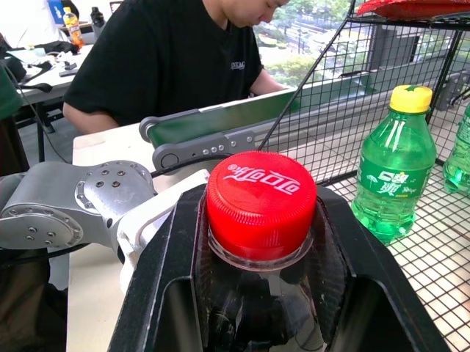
[request] Distance from the black shirt at (169, 50) to the conveyor at (221, 131)? Reply in plain English.
[reply] It comes to 364 millimetres.
[request] How wide should I open the fingers to get around the red cap at (261, 203)? Reply in plain English.
[reply] 27 millimetres, roughly.
[request] Depth estimate for the conveyor at (221, 131), please. Reply in plain English.
[reply] About 429 millimetres from the camera.
